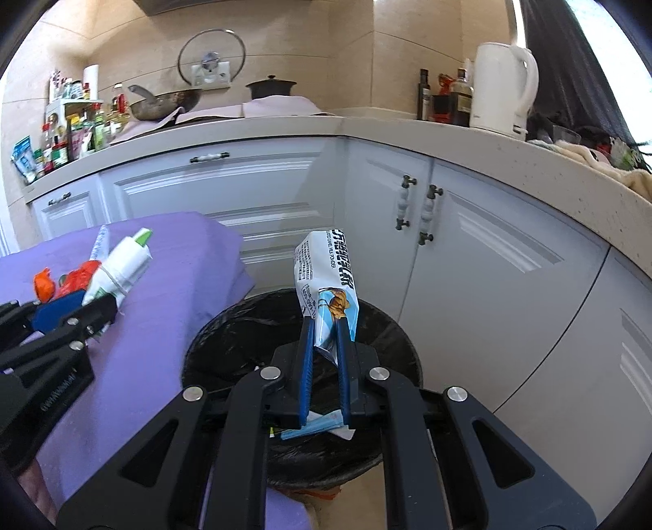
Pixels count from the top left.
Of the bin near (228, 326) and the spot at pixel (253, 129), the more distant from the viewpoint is the spot at pixel (253, 129).
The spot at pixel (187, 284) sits 243 mm from the camera.
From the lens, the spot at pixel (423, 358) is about 523 mm away.
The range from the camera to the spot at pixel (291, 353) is 91 mm.
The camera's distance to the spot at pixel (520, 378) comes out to 263 mm.
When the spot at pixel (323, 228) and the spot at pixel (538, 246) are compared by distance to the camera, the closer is the spot at pixel (538, 246).
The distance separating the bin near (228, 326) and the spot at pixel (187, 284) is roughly 102 mm.
